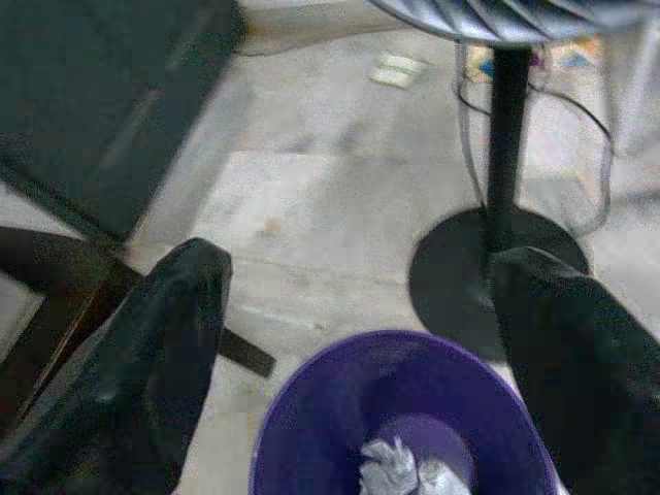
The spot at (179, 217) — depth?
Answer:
Close to 988 mm.
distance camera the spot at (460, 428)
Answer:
Roughly 575 mm.
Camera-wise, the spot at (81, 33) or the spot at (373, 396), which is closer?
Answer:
Looks like the spot at (373, 396).
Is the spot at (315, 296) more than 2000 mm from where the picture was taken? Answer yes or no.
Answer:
No
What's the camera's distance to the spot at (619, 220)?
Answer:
It's 691 mm away.
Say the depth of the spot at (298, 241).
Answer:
867 mm.
